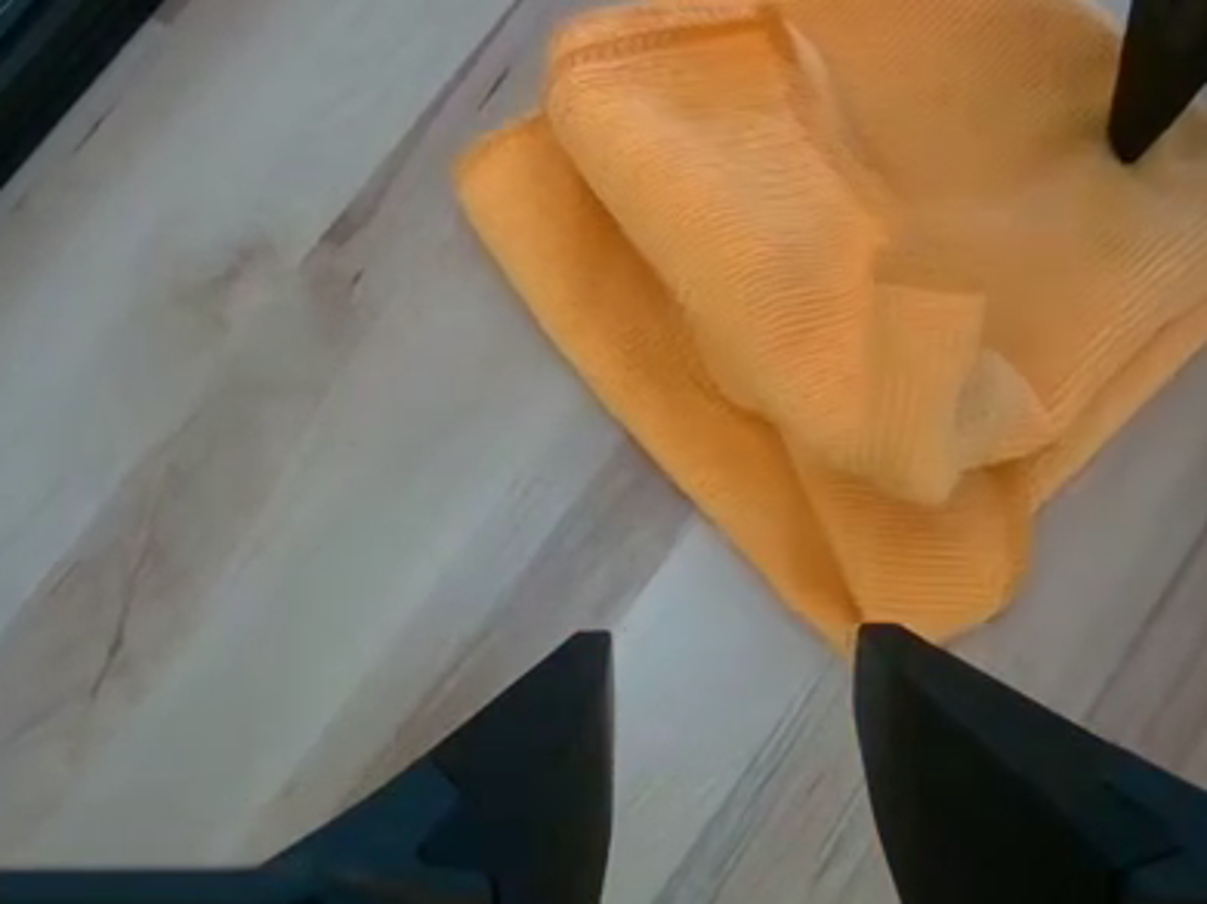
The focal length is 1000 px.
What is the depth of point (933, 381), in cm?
20.4
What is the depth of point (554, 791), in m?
0.07
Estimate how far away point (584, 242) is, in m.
0.25
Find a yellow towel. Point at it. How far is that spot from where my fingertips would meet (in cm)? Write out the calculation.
Where the fingertips would meet: pixel (729, 673), depth ~ 11.0 cm
Yellow towel: pixel (856, 276), depth ~ 21.7 cm
Forward = object depth - fingertip depth = 21.7 - 11.0 = 10.7 cm
Right of the fingertips ~ 3.8 cm
Down from the fingertips ~ -6.7 cm
Total distance = sqrt(forward**2 + right**2 + down**2) = sqrt(10.7**2 + 3.8**2 + (-6.7)**2) = 13.2 cm
